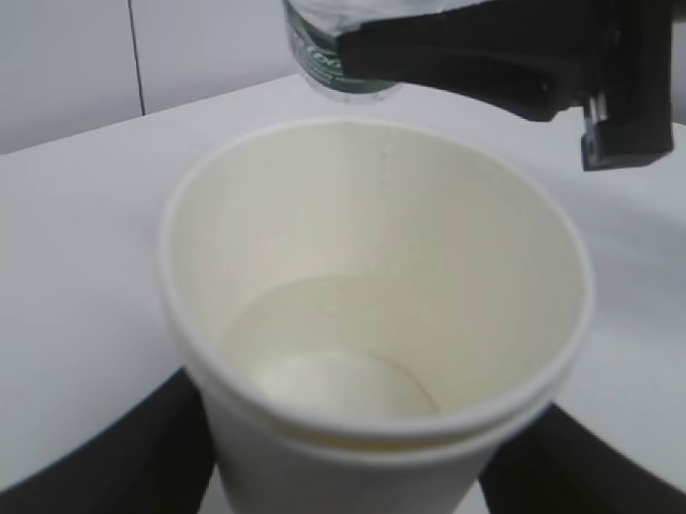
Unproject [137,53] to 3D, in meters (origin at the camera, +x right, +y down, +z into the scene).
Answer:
(-0.155, -0.141, 0.402)

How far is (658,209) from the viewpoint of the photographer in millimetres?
360

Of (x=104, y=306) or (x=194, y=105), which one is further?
(x=194, y=105)

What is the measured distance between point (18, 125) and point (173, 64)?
0.127m

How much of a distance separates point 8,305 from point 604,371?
10.03 inches

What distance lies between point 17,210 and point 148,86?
0.173 metres

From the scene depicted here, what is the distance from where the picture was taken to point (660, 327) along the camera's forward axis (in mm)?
256

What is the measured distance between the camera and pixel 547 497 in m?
0.083

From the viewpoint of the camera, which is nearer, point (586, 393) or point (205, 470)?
point (205, 470)

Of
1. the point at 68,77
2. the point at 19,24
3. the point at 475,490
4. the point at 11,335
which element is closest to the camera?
the point at 475,490

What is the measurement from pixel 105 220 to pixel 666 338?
0.941 feet

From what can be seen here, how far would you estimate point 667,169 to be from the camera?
0.421 m

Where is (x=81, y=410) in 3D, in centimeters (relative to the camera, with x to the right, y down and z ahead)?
(-9.1, 6.0, 18.6)

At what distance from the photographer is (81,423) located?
7.16 inches

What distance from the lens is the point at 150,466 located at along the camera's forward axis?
3.07 inches

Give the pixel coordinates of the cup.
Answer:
[375,322]

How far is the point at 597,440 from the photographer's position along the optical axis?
8.7 centimetres

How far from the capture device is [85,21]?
0.361 m
